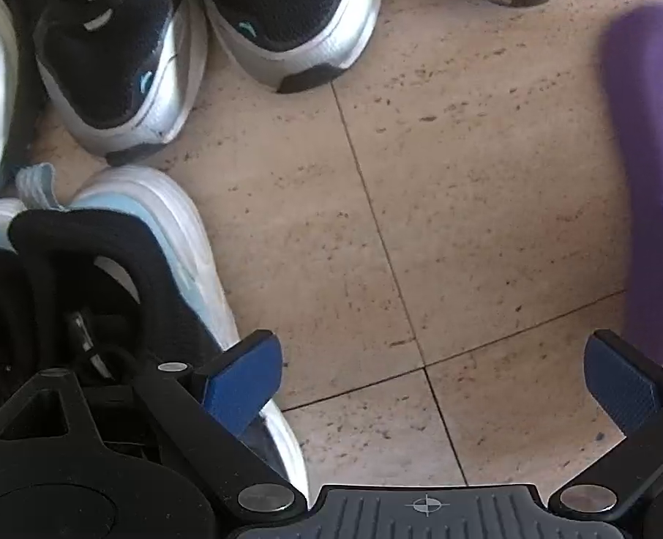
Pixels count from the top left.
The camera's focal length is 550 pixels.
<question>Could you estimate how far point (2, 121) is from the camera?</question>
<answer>25.0 cm.</answer>
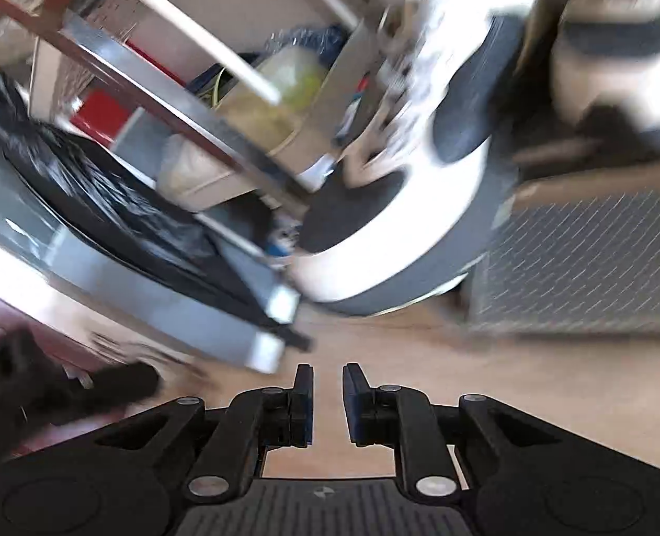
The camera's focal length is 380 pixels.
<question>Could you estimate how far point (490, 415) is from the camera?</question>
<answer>7.6 cm.</answer>
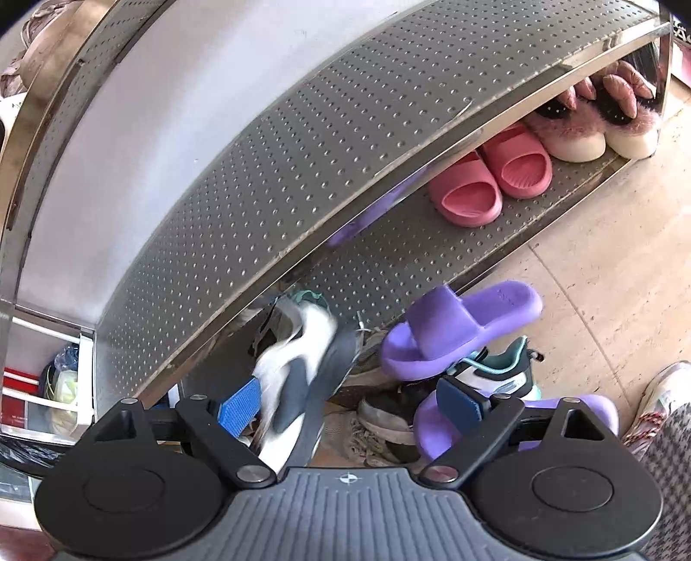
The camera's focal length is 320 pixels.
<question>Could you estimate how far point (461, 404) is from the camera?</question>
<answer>9.8 cm.</answer>
